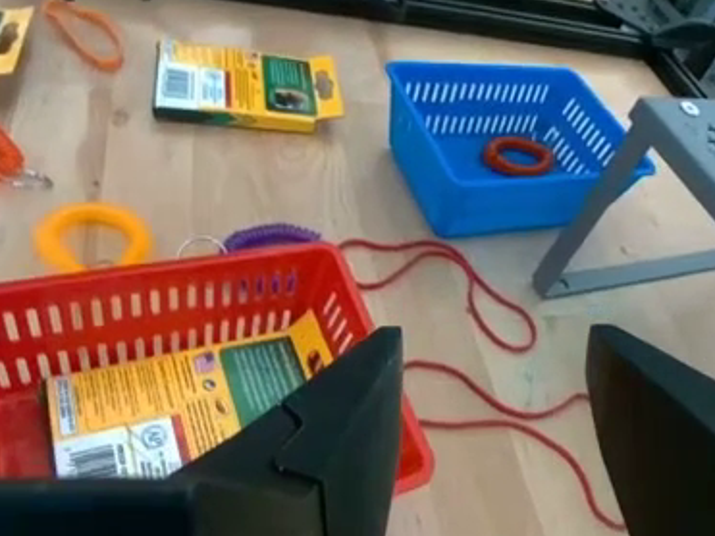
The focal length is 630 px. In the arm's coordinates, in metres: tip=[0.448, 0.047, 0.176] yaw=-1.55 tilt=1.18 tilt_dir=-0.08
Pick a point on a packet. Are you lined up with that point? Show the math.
Packet: pixel (180, 400)
Going straight down, the gripper lands: below the picture
Error right in the picture ≈ -0.079 m
Error up in the picture ≈ 0.072 m
Picture right, in the arm's axes = (cos(yaw), sin(yaw)) = (cos(-1.55), sin(-1.55)) = (0.021, -1.000)
Picture up, in the arm's axes = (-sin(yaw), cos(yaw)) = (1.000, 0.021)
Move = error right × picture right + error up × picture up = -0.079 × (0.021, -1.000) + 0.072 × (1.000, 0.021) = (0.070, 0.081) m
New position = tip + move = (0.448, 0.047) + (0.070, 0.081) = (0.518, 0.128) m
Length of the move = √(0.070² + 0.081²) = 0.107 m
Lined up (within 0.02 m)? 0.107 ≥ 0.02, so no
